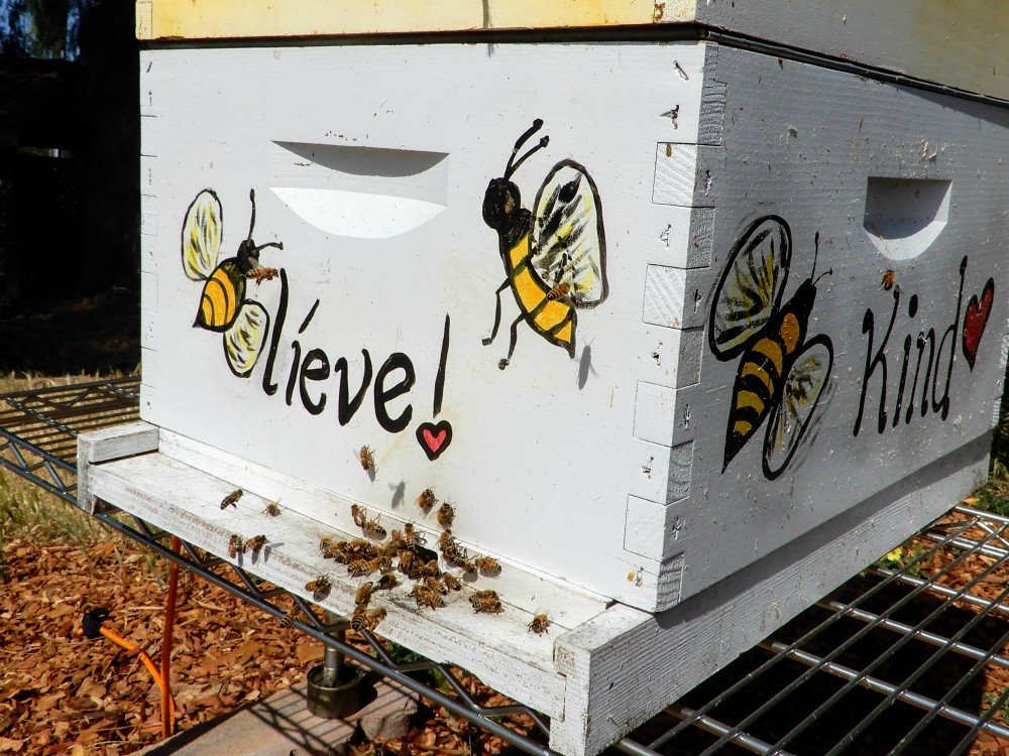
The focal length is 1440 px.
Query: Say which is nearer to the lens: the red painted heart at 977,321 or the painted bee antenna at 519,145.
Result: the painted bee antenna
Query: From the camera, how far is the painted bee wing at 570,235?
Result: 69.5 cm
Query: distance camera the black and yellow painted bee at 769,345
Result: 73.3 cm
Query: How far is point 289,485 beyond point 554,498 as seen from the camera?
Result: 13.4 cm
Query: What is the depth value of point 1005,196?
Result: 96.1 cm
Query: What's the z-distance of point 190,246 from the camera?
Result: 90.8 cm
